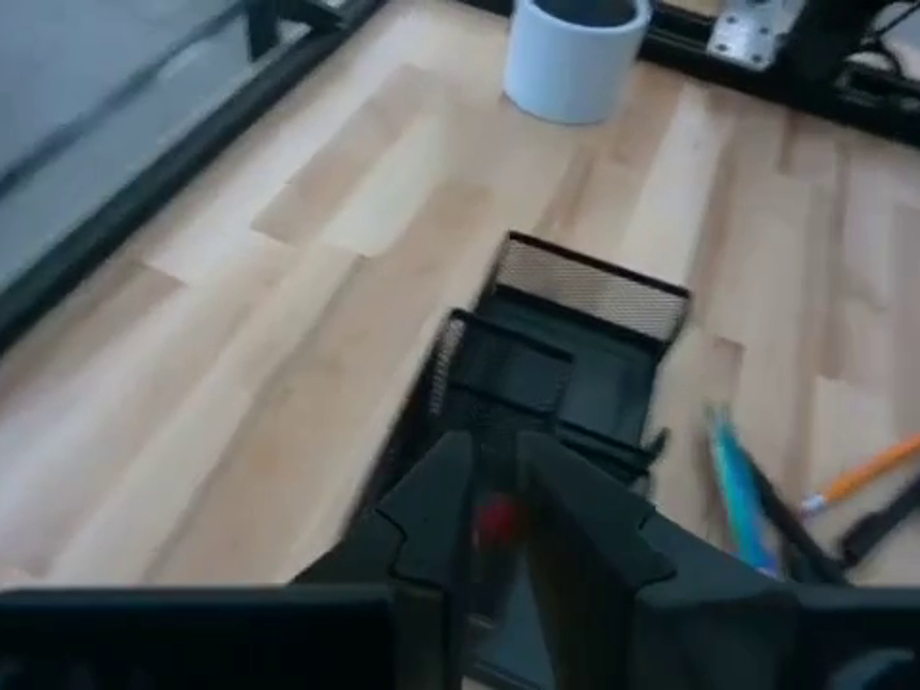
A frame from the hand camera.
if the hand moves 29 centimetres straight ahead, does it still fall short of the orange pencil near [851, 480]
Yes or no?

no

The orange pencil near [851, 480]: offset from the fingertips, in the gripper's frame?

Using the gripper's own axes, the move from the fingertips to the orange pencil near [851, 480] is 20.2 centimetres right, 11.4 centimetres down and 18.0 centimetres forward.

